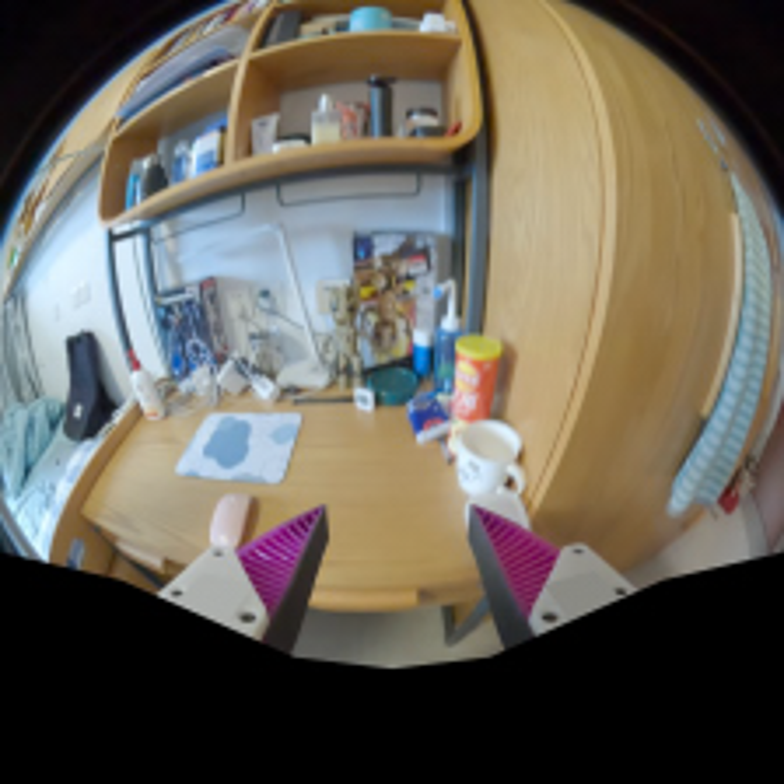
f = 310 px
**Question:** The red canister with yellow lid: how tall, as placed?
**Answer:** 0.21 m.

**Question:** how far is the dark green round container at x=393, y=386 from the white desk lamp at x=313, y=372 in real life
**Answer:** 0.23 m.

